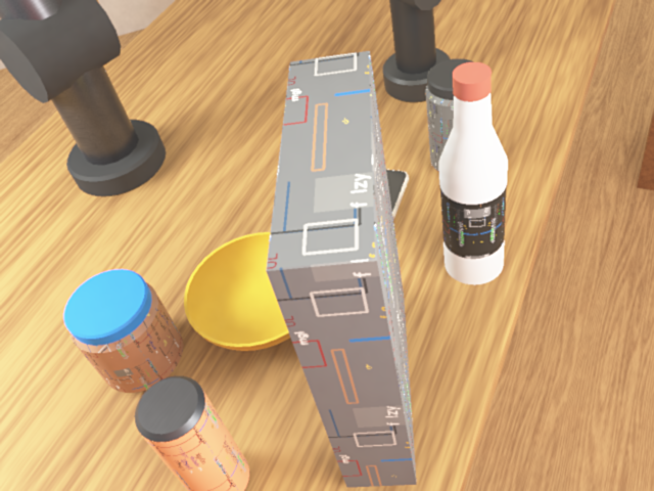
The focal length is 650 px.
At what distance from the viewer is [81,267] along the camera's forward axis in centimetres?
77.9

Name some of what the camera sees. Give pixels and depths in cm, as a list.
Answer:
- jar (124, 330): 57.9 cm
- can (190, 436): 46.1 cm
- box (343, 268): 33.4 cm
- bowl (236, 297): 70.0 cm

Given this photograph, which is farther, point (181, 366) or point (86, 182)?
point (86, 182)

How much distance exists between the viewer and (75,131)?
815mm

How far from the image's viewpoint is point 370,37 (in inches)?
40.01

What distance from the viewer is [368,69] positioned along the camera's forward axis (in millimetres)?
445

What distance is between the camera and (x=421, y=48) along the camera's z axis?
33.10 inches

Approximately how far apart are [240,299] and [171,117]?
0.389m

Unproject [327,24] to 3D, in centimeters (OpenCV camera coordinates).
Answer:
(0.1, -36.4, 106.7)

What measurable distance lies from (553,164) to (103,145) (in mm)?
555

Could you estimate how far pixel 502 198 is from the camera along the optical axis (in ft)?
1.929

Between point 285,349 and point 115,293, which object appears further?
point 285,349

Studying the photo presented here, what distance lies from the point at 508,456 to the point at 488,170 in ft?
3.367

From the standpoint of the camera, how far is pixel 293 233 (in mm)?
351

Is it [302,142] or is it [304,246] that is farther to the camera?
[302,142]

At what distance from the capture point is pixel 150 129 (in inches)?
34.94

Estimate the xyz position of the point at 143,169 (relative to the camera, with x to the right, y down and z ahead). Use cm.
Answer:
(-24.0, -10.0, 85.0)

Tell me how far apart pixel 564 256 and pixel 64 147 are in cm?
129.9
